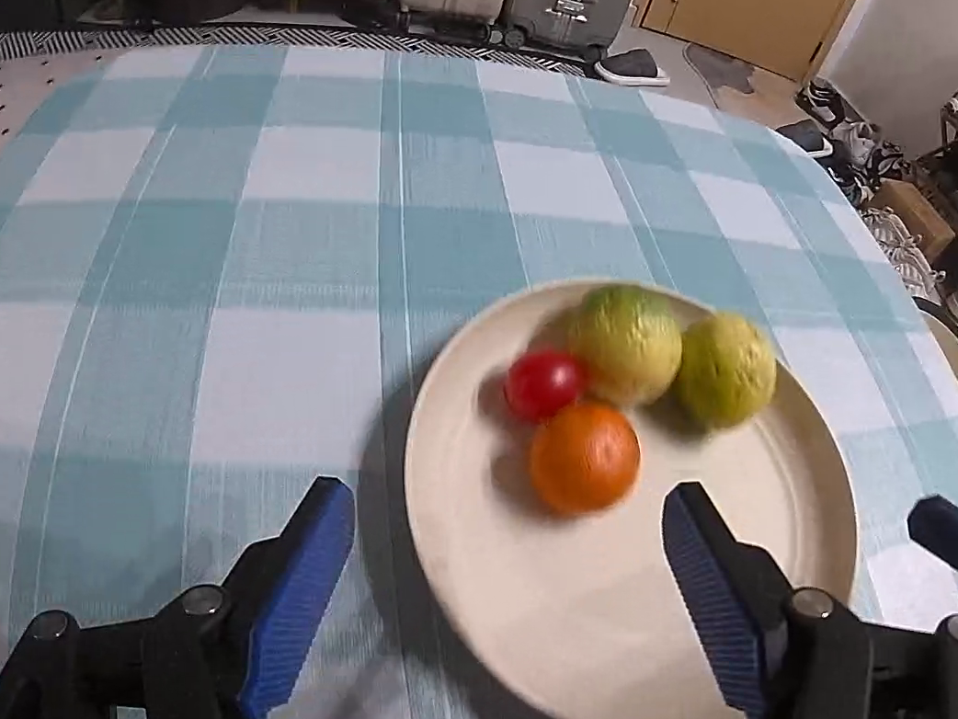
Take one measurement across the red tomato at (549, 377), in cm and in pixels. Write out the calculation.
Actual size ≈ 3.1 cm
Endpoints: (508, 404), (577, 360)
Size in the image = √((577 − 508)² + (404 − 360)²) = 82 px
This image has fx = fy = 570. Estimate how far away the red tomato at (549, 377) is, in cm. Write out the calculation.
Depth = focal length × actual size / size in the image = 570 × 3.1 / 82 = 21.5 cm
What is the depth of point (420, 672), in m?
0.163
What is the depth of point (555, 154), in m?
0.363
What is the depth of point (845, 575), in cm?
19.4
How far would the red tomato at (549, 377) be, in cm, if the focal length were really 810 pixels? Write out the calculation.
Depth = focal length × actual size / size in the image = 810 × 3.1 / 82 = 30.6 cm
